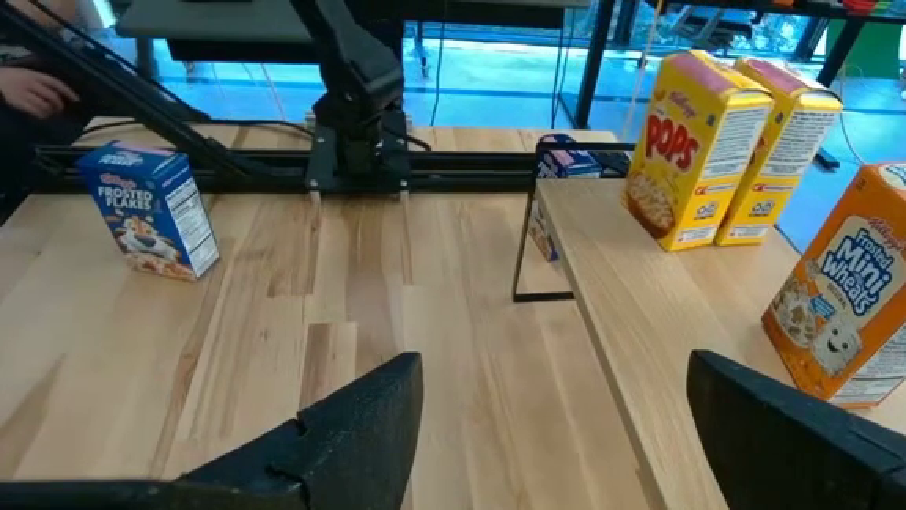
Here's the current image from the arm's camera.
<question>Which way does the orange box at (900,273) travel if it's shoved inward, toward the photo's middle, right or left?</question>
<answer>left</answer>
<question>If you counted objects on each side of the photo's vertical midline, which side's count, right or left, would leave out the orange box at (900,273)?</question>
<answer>left</answer>
